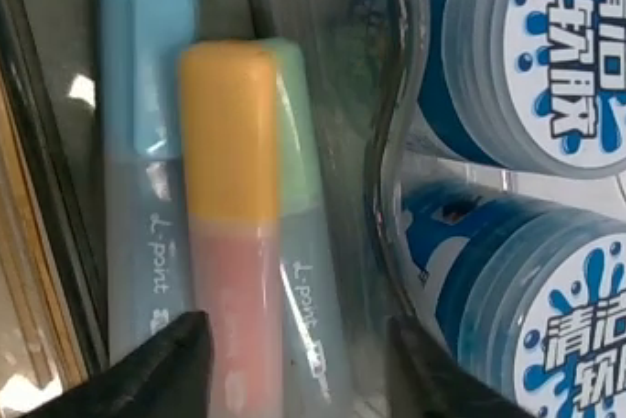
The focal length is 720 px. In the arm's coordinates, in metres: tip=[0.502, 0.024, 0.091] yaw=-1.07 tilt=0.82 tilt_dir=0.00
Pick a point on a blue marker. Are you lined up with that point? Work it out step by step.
Blue marker: pixel (149, 13)
Where the gripper would land if lowered straight down: (228, 287)
Offset right in the image ≈ -0.016 m
Offset up in the image ≈ 0.067 m
Image right, in the arm's axes = (cos(yaw), sin(yaw)) = (cos(-1.07), sin(-1.07)) = (0.480, -0.877)
Image up, in the arm's axes = (-sin(yaw), cos(yaw)) = (0.877, 0.480)
Move = offset right * image right + offset up * image up = -0.016 * (0.480, -0.877) + 0.067 * (0.877, 0.480) = (0.051, 0.046) m
Target = tip + move = (0.502, 0.024) + (0.051, 0.046) = (0.553, 0.070) m
Length of the move = sqrt(0.051^2 + 0.046^2) = 0.069 m
Lined up (within 0.02 m)? 0.069 >= 0.02, so no
